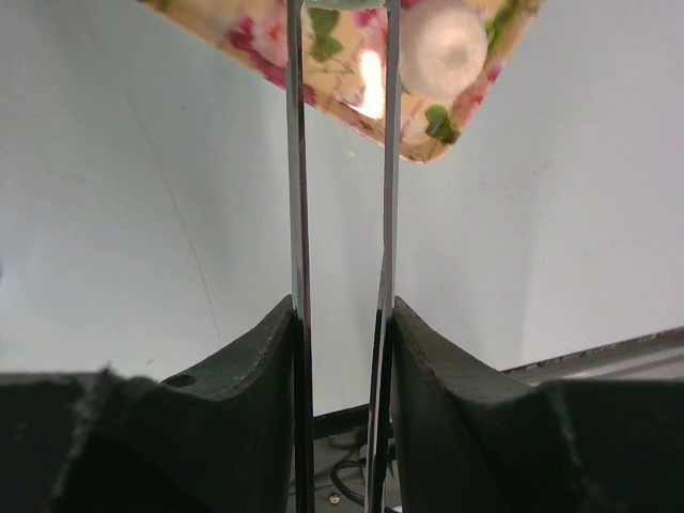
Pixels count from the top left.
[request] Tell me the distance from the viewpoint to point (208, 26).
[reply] ~23.1 cm
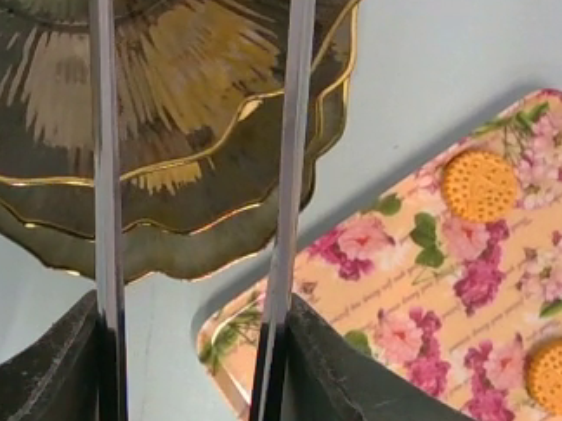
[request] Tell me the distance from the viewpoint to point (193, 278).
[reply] ~40.1 cm
